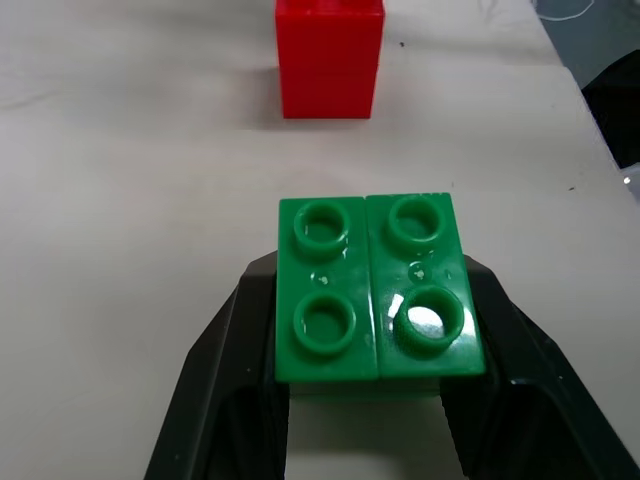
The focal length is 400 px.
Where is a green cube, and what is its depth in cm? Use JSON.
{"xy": [325, 337], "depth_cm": 6.6}
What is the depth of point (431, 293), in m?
0.067
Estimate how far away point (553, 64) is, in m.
0.157
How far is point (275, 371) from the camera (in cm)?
6.4
